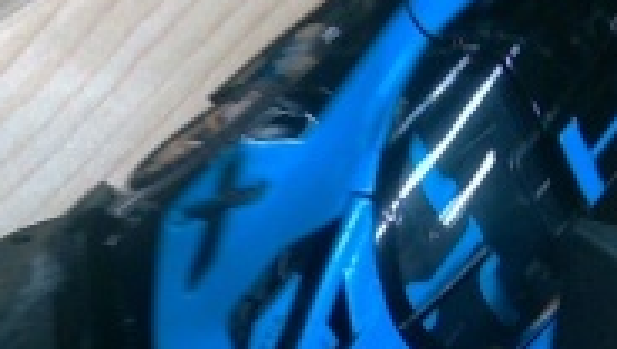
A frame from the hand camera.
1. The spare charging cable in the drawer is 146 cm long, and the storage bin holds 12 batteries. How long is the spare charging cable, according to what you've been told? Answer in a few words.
146 cm long
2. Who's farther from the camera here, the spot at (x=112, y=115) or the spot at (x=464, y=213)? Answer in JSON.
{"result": "spot at (x=112, y=115)"}
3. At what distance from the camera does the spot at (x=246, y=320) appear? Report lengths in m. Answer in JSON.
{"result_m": 0.079}
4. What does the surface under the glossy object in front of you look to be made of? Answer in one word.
Wood
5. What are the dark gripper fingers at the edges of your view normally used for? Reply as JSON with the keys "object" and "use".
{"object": "gripper fingers", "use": "grasping and holding objects"}
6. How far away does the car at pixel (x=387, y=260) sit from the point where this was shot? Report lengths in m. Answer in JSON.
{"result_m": 0.082}
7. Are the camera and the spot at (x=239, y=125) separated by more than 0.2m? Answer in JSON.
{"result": false}
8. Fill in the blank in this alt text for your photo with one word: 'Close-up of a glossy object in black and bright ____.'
Blue
